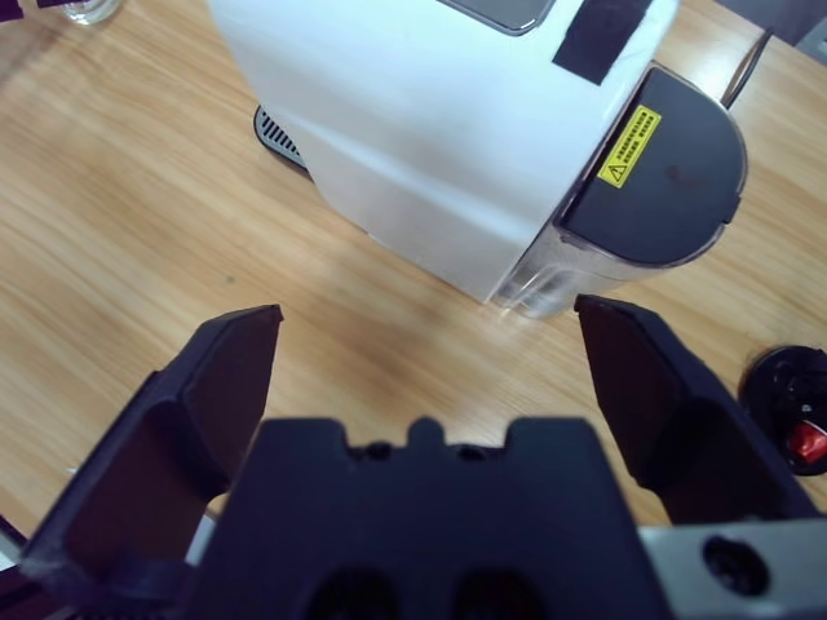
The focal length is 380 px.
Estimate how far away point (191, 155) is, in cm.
36.4
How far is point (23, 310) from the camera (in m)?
0.34
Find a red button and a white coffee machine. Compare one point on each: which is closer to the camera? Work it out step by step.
Red button: at (809, 442), depth ≈ 29.1 cm
White coffee machine: at (427, 116), depth ≈ 16.7 cm
Compare the depths: 16.7 < 29.1
Closer to the camera: white coffee machine
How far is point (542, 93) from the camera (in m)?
0.14
